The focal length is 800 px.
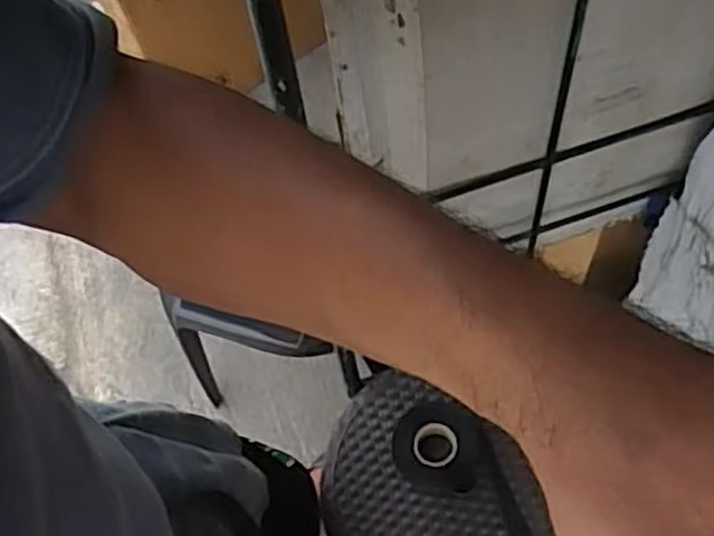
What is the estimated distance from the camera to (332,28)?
1.805ft

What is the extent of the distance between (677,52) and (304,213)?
520 mm

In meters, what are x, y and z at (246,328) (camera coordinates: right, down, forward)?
(-0.167, 0.091, 1.215)

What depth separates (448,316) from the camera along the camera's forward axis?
0.709ft

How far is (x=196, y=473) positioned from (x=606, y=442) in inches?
18.82

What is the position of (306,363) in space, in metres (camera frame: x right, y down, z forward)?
(-0.102, 0.193, 1.626)

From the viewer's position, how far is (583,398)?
18.9 centimetres

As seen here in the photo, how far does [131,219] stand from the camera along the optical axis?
1.068ft

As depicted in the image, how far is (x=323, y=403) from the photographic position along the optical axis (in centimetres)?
158.6

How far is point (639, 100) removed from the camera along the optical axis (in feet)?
2.329

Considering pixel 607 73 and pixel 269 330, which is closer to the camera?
pixel 607 73

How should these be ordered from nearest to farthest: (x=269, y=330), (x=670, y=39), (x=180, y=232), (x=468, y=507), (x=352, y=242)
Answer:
1. (x=352, y=242)
2. (x=180, y=232)
3. (x=670, y=39)
4. (x=468, y=507)
5. (x=269, y=330)

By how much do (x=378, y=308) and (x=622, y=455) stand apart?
0.091 meters

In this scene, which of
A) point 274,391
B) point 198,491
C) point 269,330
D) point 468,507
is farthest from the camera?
point 274,391

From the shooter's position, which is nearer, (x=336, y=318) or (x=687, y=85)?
(x=336, y=318)

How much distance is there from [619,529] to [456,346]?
0.065 m

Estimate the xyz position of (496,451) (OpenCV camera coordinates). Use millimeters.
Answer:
(151, 198, 859)

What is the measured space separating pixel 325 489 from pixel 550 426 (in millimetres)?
738

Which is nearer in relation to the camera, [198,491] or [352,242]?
[352,242]

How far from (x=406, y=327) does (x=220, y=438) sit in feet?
1.676

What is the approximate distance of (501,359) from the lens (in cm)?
20.1

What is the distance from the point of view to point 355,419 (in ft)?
3.033

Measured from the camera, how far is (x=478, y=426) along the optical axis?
87.5 centimetres
